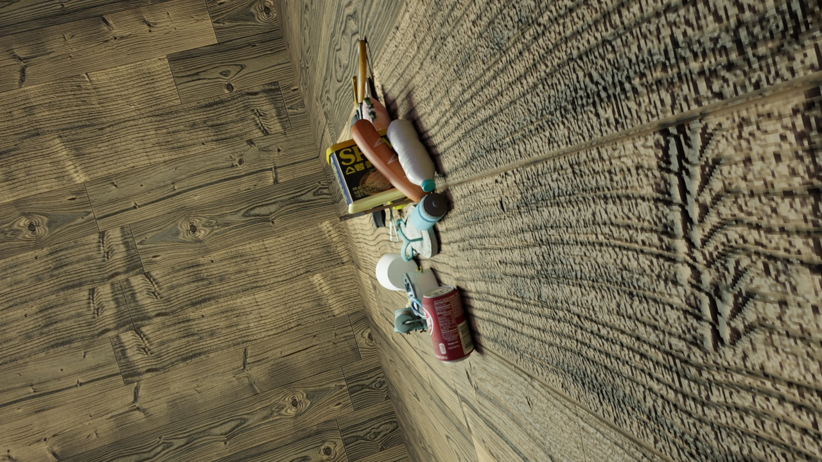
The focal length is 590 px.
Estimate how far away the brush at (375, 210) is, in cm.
102.0
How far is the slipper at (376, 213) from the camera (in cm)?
125.6
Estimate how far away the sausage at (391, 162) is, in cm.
92.6
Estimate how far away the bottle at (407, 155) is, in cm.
88.1
